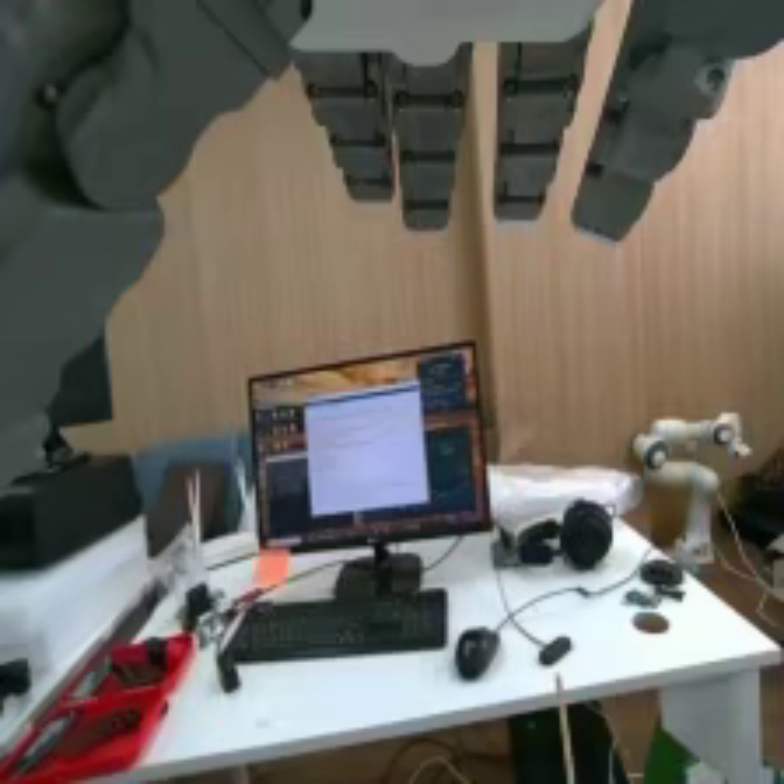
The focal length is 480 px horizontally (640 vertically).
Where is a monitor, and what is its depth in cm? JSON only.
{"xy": [372, 453], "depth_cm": 108.2}
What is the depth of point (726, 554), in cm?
252.7
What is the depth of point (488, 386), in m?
2.606
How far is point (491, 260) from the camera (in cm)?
250.4
